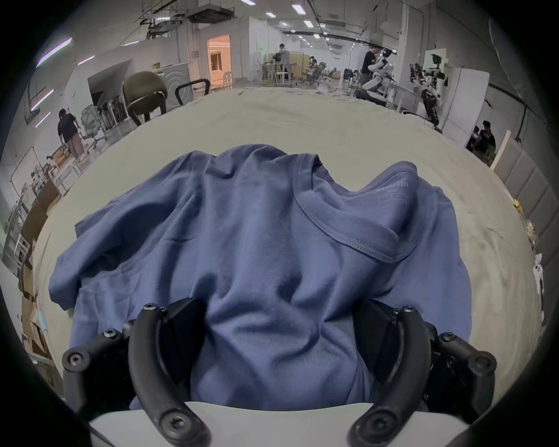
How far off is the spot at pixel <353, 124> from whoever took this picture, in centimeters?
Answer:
28.3
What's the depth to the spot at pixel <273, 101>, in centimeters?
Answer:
38.7
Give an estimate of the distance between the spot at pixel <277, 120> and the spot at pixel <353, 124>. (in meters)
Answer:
0.159
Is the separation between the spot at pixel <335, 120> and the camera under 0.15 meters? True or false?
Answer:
False.
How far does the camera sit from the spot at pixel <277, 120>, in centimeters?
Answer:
27.6
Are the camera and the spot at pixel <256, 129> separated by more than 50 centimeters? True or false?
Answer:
False.
